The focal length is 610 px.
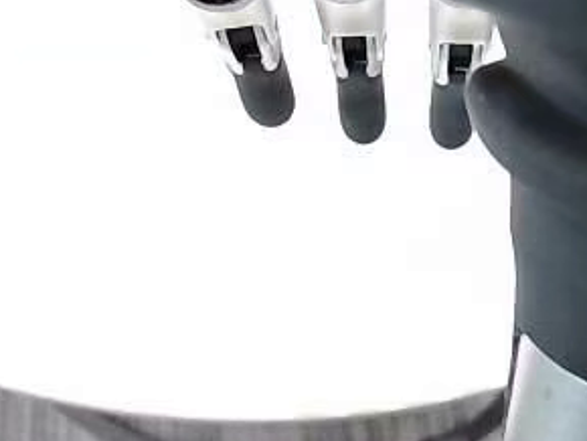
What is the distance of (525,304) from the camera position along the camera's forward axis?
0.244ft

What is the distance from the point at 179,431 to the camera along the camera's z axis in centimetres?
56.9

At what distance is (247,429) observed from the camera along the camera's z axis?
0.562 m

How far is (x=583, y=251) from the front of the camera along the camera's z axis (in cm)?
6.2

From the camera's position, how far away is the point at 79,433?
57.8cm

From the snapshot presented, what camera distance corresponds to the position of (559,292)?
0.219 feet
